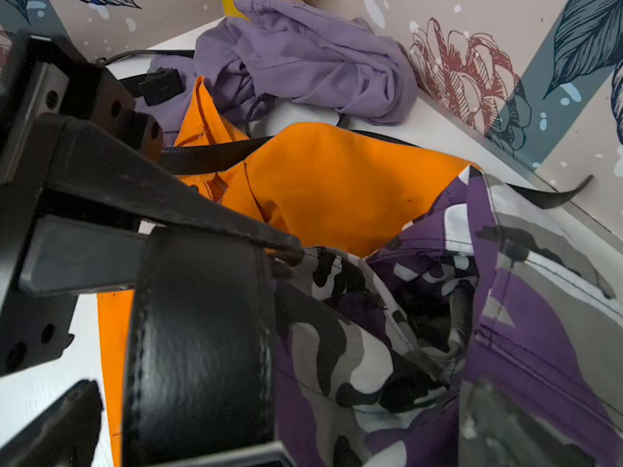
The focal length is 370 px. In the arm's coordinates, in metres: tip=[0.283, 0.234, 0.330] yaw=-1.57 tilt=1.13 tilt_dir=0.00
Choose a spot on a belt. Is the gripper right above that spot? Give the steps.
Belt: pixel (198, 335)
Going straight down, the gripper lands at: (284, 397)
Error right in the picture ≈ -0.021 m
Error up in the picture ≈ 0.010 m
Picture right, in the arm's axes = (cos(yaw), sin(yaw)) = (cos(-1.57), sin(-1.57)) = (0.001, -1.000)
Picture up, in the arm's axes = (-sin(yaw), cos(yaw)) = (1.000, 0.001)
Move = error right × picture right + error up × picture up = -0.021 × (0.001, -1.000) + 0.010 × (1.000, 0.001) = (0.010, 0.021) m
New position = tip + move = (0.283, 0.234) + (0.010, 0.021) = (0.293, 0.255) m
Distance to move = √(0.010² + 0.021²) = 0.023 m
Lined up (within 0.02 m)? 0.023 ≥ 0.02, so no
